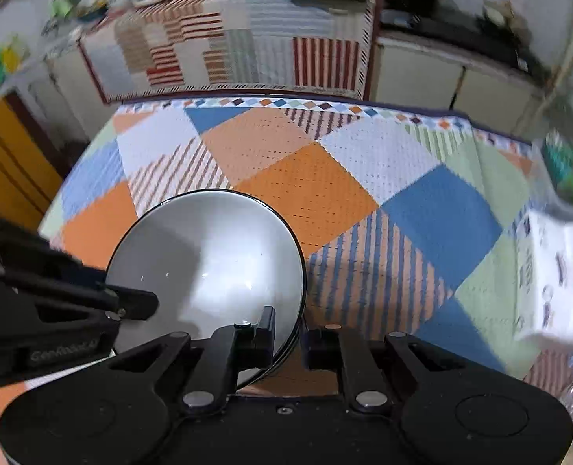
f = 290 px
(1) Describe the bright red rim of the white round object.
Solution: Its rim is black, not red.
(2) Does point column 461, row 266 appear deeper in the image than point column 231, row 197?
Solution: yes
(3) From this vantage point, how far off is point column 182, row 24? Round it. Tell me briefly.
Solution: 90cm, roughly.
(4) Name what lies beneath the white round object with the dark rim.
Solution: A patchwork-patterned cloth
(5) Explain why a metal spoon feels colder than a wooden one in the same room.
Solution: Metal conducts heat away from your hand faster than wood does.
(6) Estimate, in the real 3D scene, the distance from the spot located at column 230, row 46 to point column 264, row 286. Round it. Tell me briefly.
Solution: approx 114cm
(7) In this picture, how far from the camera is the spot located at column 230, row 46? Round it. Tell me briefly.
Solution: Estimated at 98cm.
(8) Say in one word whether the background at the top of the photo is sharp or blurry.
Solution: Blurry
